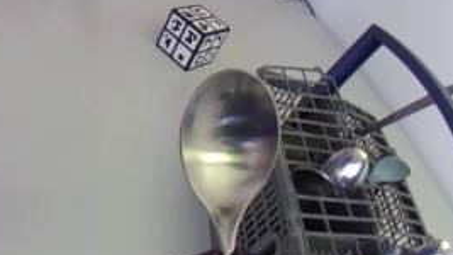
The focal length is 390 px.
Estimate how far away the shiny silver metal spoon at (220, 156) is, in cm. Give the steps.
Physical size: about 2.6 cm
Endpoints: (180, 136), (266, 179)
Size in pixels = sqrt((266 - 180)^2 + (179 - 136)^2) = 96 px
Distance = focal length * physical size / size in pixels = 390 * 2.6 / 96 = 10.6 cm
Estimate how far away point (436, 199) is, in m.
0.615
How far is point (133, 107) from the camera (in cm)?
40.3
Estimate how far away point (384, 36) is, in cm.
29.1
